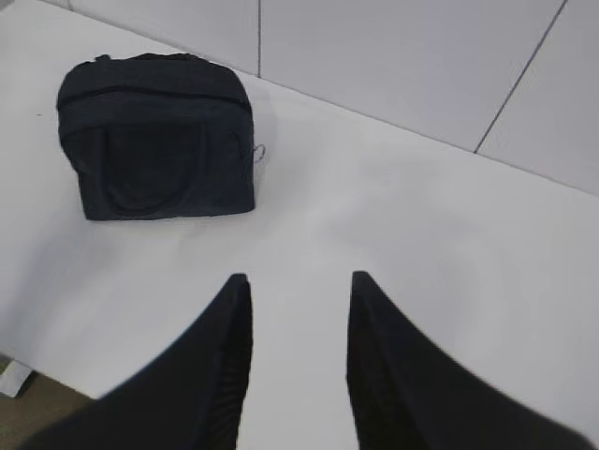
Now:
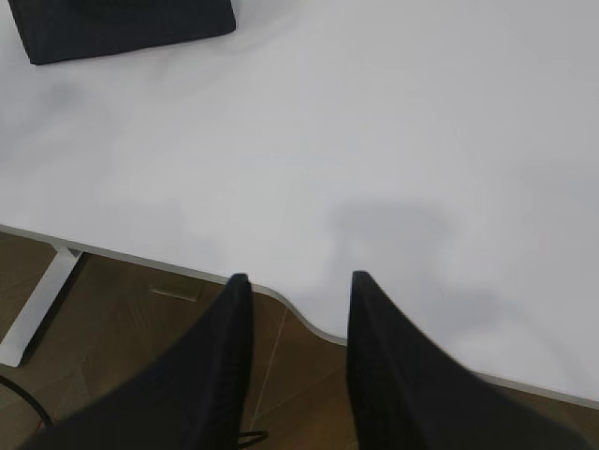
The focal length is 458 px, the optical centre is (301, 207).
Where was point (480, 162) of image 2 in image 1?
hidden
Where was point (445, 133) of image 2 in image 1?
hidden
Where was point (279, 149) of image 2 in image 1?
[272, 340]
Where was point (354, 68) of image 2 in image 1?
[343, 266]
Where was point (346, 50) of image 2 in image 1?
[340, 244]
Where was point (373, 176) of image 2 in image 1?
[341, 381]
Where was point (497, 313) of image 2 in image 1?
out of view
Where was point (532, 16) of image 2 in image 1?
[495, 236]
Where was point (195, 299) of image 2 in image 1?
hidden
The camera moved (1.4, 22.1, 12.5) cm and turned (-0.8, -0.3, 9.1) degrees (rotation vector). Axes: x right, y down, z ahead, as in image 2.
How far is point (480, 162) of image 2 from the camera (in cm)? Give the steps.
In image 1: hidden, so can't triangulate
Depth by eye ~ 44.1 cm
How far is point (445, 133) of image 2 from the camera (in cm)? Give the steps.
In image 1: hidden, so can't triangulate
Depth by eye ~ 46.4 cm
